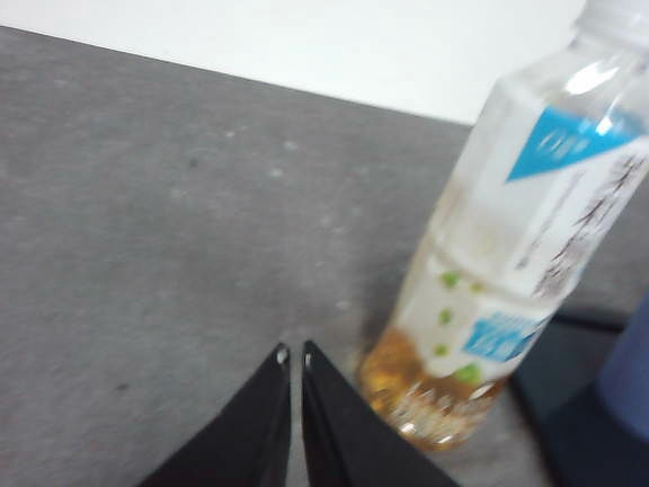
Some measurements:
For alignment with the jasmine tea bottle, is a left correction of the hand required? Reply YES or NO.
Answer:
NO
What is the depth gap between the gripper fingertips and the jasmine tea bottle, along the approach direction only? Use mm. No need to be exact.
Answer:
73
